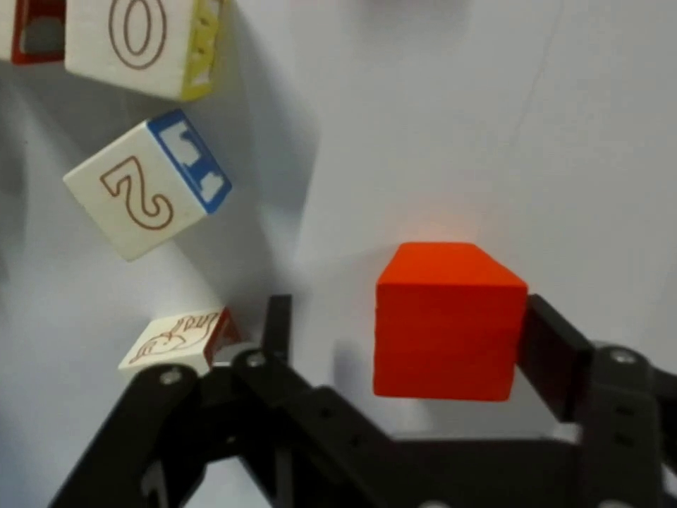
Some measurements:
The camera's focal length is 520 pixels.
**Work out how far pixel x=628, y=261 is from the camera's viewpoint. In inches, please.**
6.9 in

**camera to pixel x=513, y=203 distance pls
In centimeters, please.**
16.9 cm

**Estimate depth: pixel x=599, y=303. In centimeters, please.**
18.1 cm

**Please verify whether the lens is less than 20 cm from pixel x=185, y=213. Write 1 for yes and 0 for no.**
1

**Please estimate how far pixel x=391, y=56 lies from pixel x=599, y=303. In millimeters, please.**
108 mm

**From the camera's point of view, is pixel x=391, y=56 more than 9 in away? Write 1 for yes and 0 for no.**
0

